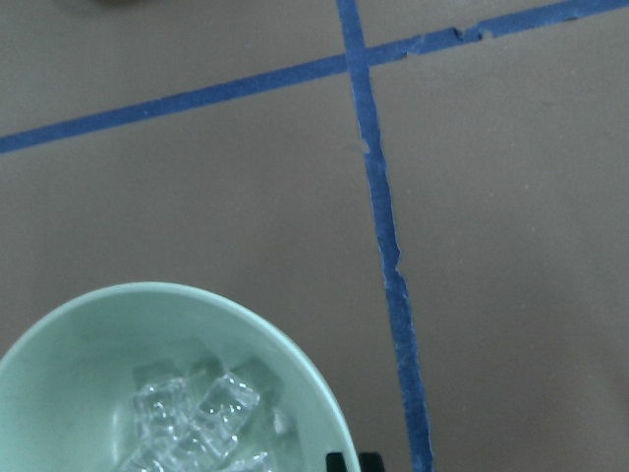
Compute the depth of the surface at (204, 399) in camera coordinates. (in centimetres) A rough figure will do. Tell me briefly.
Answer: The distance between the lens and the surface at (204, 399) is 19 cm.
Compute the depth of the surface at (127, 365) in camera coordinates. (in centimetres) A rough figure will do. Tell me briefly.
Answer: The distance between the lens and the surface at (127, 365) is 19 cm.
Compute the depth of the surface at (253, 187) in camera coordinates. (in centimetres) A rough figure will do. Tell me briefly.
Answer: The distance between the lens and the surface at (253, 187) is 23 cm.
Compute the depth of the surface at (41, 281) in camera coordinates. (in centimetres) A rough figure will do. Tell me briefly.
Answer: The distance between the lens and the surface at (41, 281) is 24 cm.
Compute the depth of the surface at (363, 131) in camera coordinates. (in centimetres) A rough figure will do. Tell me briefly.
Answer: The distance between the lens and the surface at (363, 131) is 22 cm.
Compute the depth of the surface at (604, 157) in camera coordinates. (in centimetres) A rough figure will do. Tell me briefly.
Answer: The distance between the lens and the surface at (604, 157) is 20 cm.
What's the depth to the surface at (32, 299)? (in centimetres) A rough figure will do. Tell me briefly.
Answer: The depth of the surface at (32, 299) is 24 cm.
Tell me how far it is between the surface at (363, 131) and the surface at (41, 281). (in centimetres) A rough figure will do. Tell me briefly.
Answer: The estimated distance from the surface at (41, 281) to the surface at (363, 131) is 19 cm.
